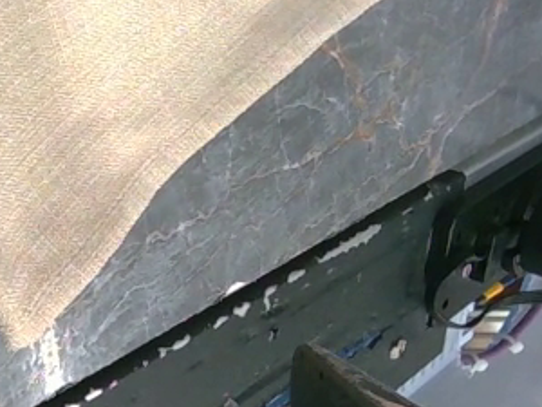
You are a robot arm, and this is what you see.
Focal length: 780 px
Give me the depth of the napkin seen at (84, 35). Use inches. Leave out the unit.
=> 7.7
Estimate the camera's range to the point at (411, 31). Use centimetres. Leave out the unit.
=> 33.8
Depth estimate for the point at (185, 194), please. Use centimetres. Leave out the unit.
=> 25.4
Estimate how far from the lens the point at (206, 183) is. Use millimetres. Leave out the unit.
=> 261
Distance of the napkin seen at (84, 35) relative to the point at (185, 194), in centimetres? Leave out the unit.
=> 7.3
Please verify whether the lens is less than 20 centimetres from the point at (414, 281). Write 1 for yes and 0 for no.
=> 0
